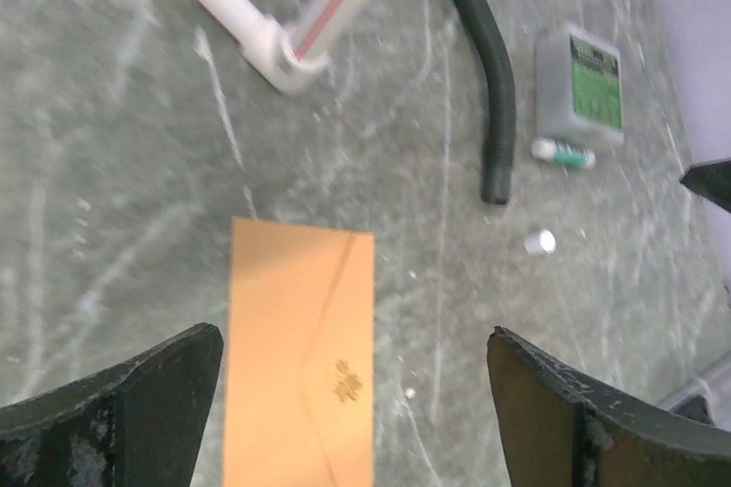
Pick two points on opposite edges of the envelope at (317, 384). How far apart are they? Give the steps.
Actual size ≈ 10.9 cm
Edge pixels: (227, 382), (373, 386)
Apparent size = √((373 − 227)² + (386 − 382)²) = 146 px
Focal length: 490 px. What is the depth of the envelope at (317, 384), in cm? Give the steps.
Distance from the camera = focal length × actual size / apparent size = 490 × 10.9 / 146 = 36.6 cm
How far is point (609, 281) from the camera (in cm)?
53.1
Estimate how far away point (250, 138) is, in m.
0.350
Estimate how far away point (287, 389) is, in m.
0.342
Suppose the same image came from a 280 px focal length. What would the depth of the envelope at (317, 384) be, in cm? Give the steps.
Distance from the camera = focal length × actual size / apparent size = 280 × 10.9 / 146 = 20.9 cm
